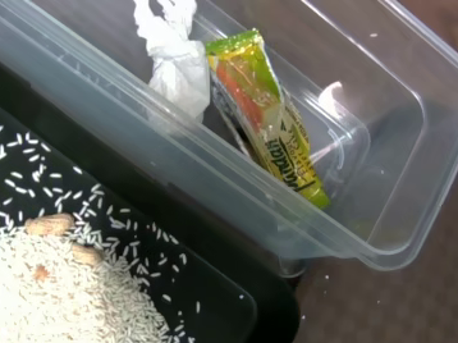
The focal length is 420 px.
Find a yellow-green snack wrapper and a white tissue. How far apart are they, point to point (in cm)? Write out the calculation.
Yellow-green snack wrapper: pixel (262, 110), depth ≈ 27.7 cm
White tissue: pixel (179, 81), depth ≈ 25.1 cm
Gap across the image ≈ 5.5 cm
Depth gap = 27.7 − 25.1 = 2.6 cm
Distance = √(gap across the image² + depth gap²) = √(5.5² + 2.6²) = 6.1 cm
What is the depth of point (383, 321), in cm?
30.4
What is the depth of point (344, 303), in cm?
29.7
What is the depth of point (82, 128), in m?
0.239
